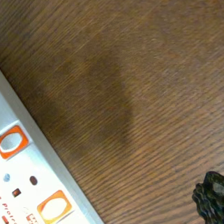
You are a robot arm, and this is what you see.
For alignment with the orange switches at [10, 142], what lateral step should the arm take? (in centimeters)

5.9 cm left

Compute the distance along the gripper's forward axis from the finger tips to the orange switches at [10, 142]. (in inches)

2.3 in

